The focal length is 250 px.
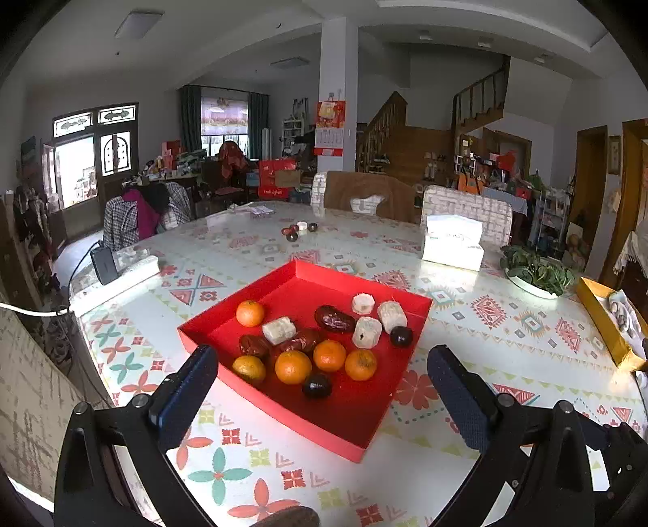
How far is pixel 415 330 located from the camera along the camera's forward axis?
11.88 inches

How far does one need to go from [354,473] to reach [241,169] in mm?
3817

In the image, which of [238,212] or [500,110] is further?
[500,110]

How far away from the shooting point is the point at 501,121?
3.02m

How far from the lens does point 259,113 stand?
5777 millimetres

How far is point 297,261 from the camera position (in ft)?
1.36

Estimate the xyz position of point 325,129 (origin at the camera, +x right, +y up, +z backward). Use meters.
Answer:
(0.029, 1.588, -2.441)

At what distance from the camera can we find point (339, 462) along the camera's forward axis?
0.16 m

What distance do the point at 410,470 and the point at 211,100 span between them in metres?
6.69

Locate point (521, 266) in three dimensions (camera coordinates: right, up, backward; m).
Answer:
(0.427, 0.014, -0.411)

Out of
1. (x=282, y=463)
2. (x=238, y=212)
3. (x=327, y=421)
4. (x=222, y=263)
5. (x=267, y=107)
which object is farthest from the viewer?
(x=267, y=107)

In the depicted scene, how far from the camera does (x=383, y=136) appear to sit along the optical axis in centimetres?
366.8

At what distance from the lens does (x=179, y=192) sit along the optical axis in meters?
1.04

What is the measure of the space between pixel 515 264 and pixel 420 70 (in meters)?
5.23

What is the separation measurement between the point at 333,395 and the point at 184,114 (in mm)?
5981

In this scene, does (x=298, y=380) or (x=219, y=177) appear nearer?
(x=298, y=380)

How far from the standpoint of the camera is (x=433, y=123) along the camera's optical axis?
3774 mm

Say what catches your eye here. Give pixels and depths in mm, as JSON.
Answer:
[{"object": "patterned desk", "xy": [506, 337], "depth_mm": 287}, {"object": "red tray", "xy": [299, 279], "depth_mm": 420}]
